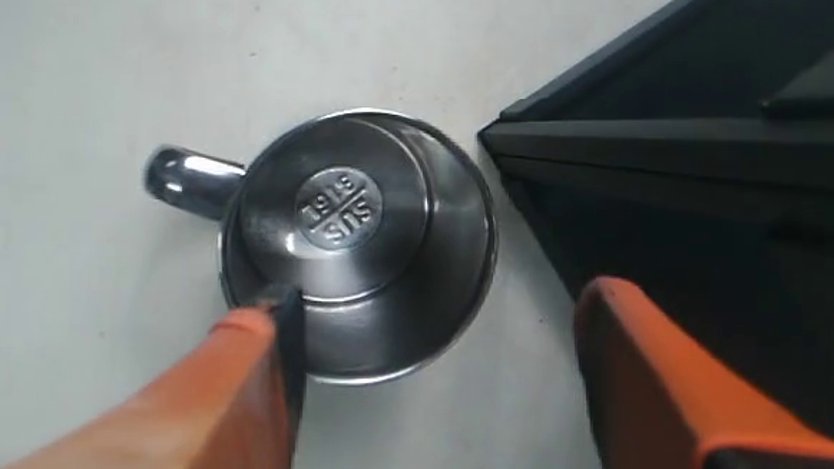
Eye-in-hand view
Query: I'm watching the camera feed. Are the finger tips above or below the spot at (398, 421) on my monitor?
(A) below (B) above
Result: (B) above
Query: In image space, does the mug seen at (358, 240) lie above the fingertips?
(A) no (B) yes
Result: (B) yes
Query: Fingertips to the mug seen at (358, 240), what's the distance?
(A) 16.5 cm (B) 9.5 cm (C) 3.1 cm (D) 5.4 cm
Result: (A) 16.5 cm
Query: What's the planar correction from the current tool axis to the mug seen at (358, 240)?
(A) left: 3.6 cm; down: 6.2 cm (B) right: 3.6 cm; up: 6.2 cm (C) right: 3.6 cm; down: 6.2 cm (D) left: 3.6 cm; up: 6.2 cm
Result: (A) left: 3.6 cm; down: 6.2 cm
